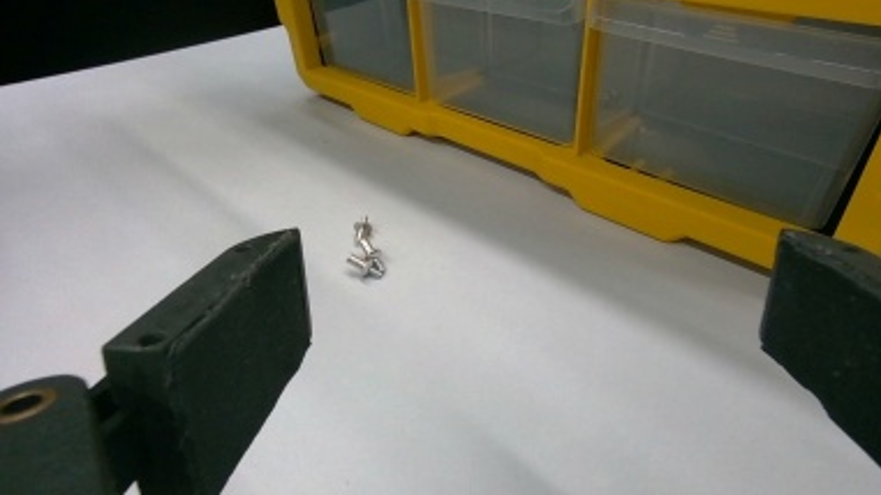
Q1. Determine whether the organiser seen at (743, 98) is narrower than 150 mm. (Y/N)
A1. Y

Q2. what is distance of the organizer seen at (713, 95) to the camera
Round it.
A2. roughly 0.21 m

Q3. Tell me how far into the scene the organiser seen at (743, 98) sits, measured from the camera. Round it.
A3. roughly 0.20 m

